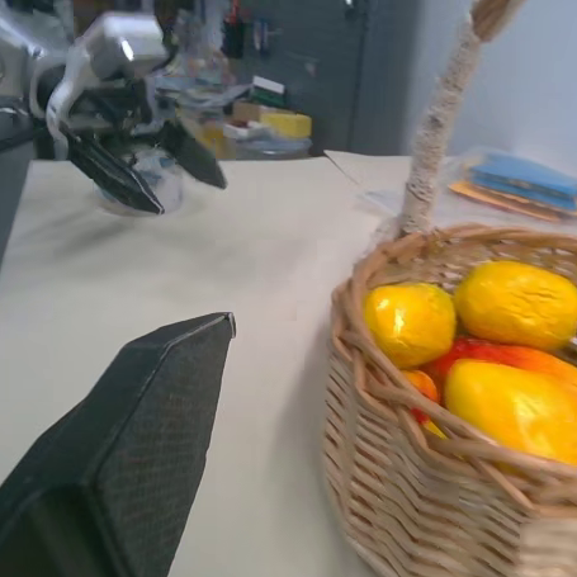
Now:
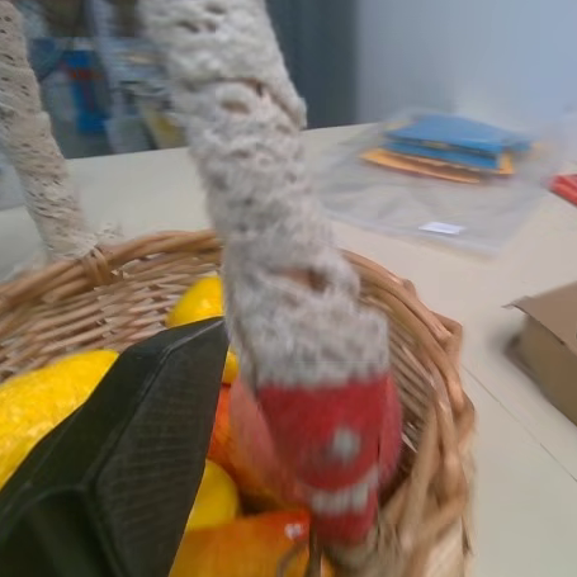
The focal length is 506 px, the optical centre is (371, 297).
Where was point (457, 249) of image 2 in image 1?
hidden
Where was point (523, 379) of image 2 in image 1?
out of view
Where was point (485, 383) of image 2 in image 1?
out of view
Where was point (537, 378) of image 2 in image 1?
out of view
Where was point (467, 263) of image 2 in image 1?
hidden
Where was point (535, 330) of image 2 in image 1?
out of view
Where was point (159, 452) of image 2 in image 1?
on the gripper
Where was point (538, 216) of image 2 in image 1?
out of view
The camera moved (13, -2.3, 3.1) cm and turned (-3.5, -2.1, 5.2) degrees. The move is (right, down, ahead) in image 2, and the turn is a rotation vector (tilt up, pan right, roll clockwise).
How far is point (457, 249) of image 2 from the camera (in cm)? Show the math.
In image 1: hidden, so can't triangulate
Depth ≈ 47.3 cm
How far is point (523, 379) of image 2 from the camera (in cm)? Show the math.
In image 1: out of view, so can't triangulate
Depth ≈ 32.1 cm
